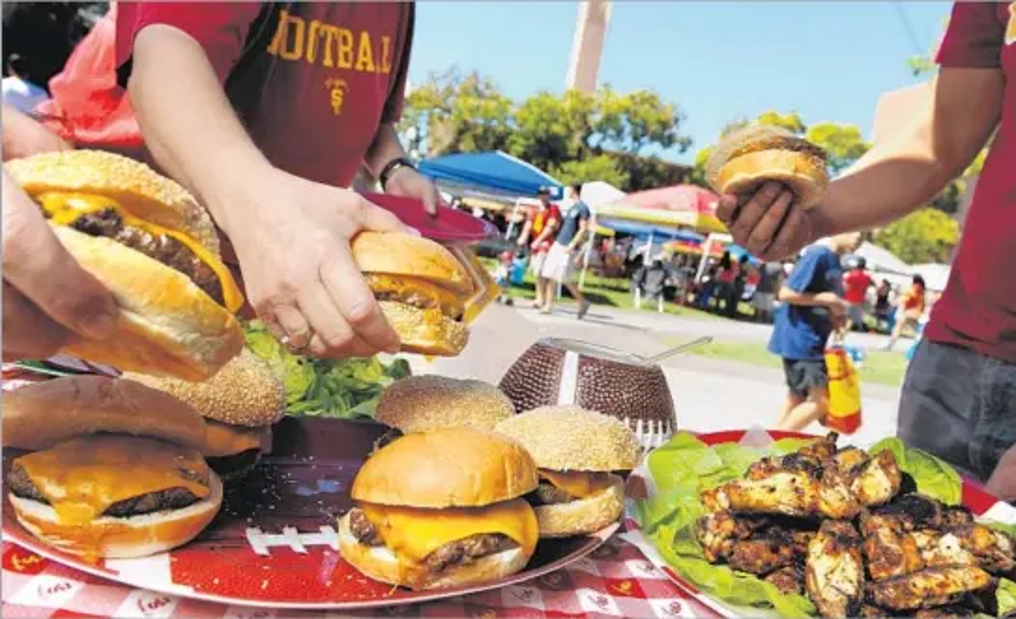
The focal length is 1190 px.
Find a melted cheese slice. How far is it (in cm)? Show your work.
Pixel: (96, 204)
Edges: (38, 195), (242, 294)
Apparent size = √((242 − 38)² + (294 − 195)²) = 227 px
True size ≈ 11.2 cm
Depth = focal length × true size / apparent size = 1190 × 11.2 / 227 = 58.7 cm
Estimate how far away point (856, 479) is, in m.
0.72
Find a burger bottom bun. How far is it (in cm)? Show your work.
Pixel: (120, 528)
Edges: (23, 526), (214, 517)
Apparent size = √((214 − 23)² + (526 − 517)²) = 191 px
True size ≈ 9.8 cm
Depth = focal length × true size / apparent size = 1190 × 9.8 / 191 = 61.1 cm
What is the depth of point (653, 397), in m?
0.91
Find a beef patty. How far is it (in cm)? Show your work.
Pixel: (116, 507)
Edges: (8, 487), (197, 500)
Apparent size = √((197 − 8)² + (500 − 487)²) = 189 px
True size ≈ 10.0 cm
Depth = focal length × true size / apparent size = 1190 × 10.0 / 189 = 63.0 cm
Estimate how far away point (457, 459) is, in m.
0.66
